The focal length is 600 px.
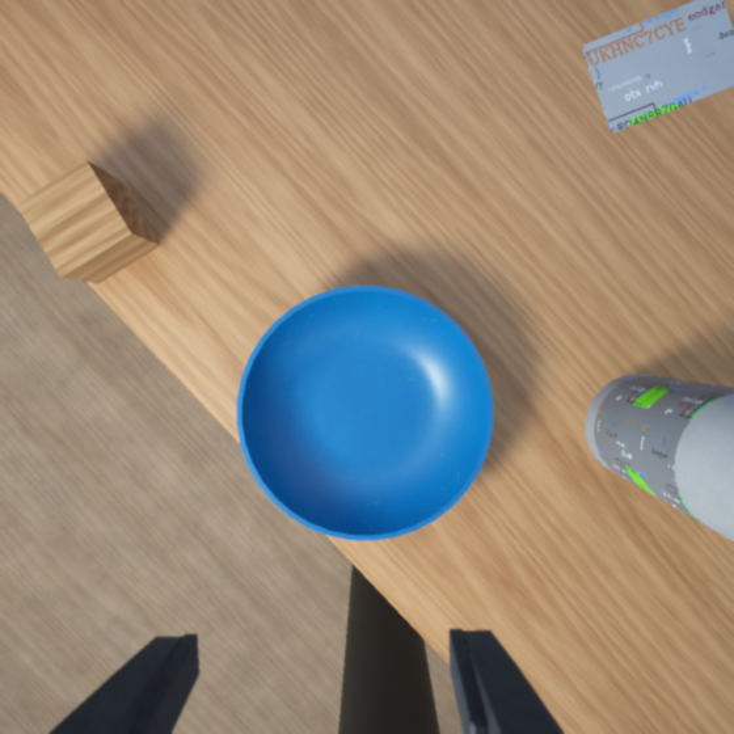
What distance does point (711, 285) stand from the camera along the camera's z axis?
1.186 feet

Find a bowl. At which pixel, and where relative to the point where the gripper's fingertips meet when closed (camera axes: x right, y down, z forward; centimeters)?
(365, 413), offset (0.6, -2.1, 26.0)

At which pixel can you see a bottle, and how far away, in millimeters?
(670, 442), 264 millimeters

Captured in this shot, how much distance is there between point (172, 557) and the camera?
1.11 metres

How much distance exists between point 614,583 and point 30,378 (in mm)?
1060

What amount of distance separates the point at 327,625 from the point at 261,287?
923mm

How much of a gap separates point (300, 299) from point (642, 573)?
10.63 inches

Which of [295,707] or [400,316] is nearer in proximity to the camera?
[400,316]

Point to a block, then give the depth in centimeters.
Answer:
[88, 224], 31.8 centimeters

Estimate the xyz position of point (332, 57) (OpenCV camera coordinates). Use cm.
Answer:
(-2.1, -18.3, 35.5)

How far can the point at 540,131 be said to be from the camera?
0.36 meters

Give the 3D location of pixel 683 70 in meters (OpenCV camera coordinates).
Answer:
(0.186, -0.174, 0.353)

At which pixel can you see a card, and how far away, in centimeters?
(662,63), 35.3 centimeters

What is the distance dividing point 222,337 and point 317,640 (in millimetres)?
922

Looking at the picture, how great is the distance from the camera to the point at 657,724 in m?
0.38

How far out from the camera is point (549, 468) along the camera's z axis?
36.9cm

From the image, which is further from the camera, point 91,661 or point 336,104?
point 91,661

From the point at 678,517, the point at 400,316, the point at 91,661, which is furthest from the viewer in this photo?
the point at 91,661

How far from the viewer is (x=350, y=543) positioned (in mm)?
372

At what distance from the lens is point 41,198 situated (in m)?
0.32

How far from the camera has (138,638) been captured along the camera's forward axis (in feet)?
3.69
